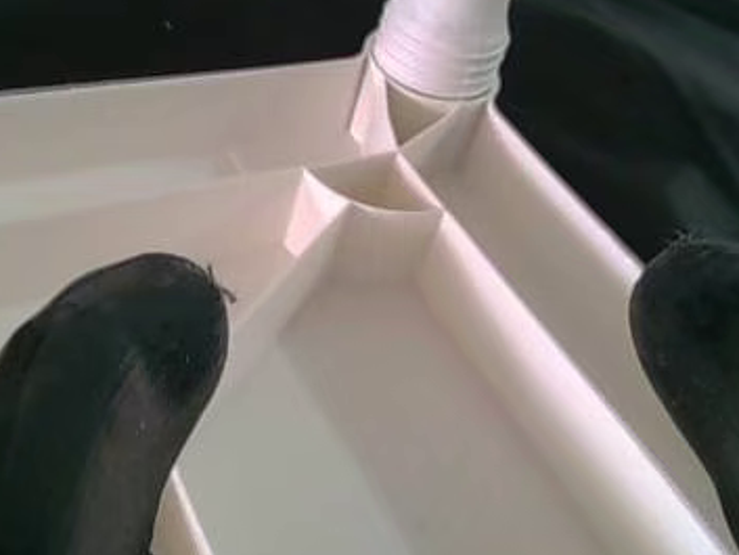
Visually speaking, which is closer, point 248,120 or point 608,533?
point 608,533

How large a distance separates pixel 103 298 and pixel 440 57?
0.216 metres

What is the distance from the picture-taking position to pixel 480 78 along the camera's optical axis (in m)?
0.288

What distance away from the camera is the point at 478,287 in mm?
262

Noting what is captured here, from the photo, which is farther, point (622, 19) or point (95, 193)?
point (622, 19)

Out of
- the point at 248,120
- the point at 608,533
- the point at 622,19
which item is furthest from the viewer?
the point at 622,19

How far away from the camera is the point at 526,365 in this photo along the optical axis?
0.840 feet

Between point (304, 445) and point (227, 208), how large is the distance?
0.080 metres

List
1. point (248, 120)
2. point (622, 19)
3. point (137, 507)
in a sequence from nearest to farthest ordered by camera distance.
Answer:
1. point (137, 507)
2. point (248, 120)
3. point (622, 19)

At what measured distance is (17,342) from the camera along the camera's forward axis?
73mm

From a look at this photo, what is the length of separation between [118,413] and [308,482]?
0.513 ft

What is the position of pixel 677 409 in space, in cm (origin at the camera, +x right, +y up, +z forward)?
(3.4, -1.5, 9.5)

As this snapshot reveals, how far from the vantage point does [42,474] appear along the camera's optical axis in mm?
62

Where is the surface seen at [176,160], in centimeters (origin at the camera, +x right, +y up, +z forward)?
(-6.7, 4.1, 29.2)

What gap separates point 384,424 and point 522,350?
4.8cm

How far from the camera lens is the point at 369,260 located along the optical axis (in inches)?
10.66

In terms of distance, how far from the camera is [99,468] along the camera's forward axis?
6.7cm

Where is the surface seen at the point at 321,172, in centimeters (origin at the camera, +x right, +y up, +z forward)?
(-1.5, 3.3, 26.5)

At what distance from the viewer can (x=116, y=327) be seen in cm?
7.7

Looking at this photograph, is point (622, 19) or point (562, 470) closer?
point (562, 470)

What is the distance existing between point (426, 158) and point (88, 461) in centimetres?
24.0

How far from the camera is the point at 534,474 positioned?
238 mm

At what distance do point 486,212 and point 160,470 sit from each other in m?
0.223
